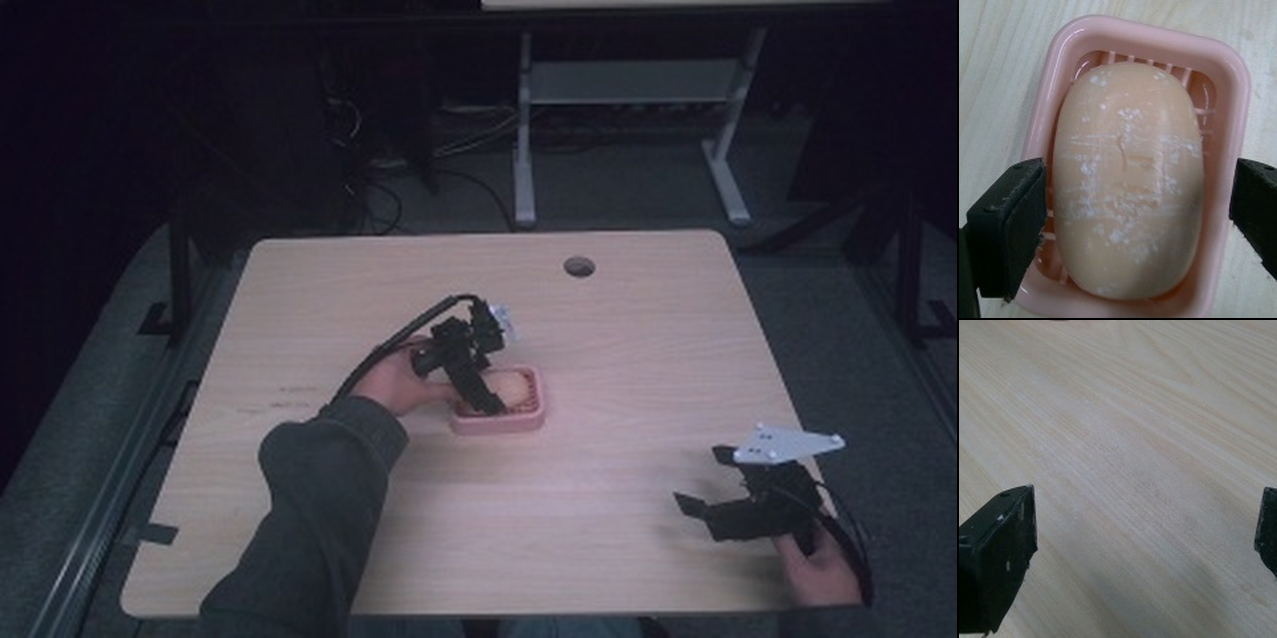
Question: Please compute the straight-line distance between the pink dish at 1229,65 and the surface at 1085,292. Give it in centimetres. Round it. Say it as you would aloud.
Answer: eleven centimetres

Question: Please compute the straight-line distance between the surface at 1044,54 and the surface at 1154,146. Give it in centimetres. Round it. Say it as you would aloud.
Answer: nine centimetres

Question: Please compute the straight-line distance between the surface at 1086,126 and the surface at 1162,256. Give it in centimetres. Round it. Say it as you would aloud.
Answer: five centimetres

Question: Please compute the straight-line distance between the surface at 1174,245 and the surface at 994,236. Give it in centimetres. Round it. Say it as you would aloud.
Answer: six centimetres

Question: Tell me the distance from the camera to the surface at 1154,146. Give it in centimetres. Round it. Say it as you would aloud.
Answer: ten centimetres

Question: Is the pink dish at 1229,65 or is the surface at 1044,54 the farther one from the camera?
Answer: the surface at 1044,54

